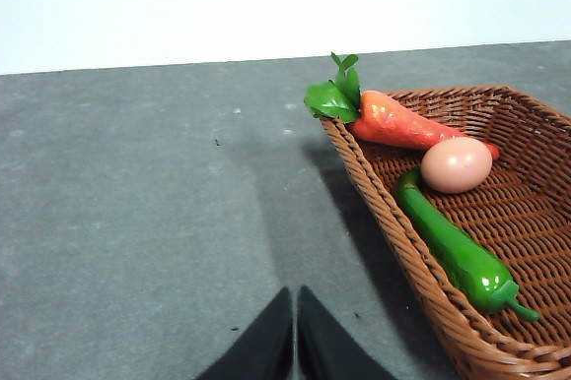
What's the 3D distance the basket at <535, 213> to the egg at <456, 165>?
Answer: 0.075 meters.
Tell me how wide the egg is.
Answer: 0.055 meters.
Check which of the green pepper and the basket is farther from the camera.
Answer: The basket.
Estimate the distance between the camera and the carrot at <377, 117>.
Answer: 0.376 meters.
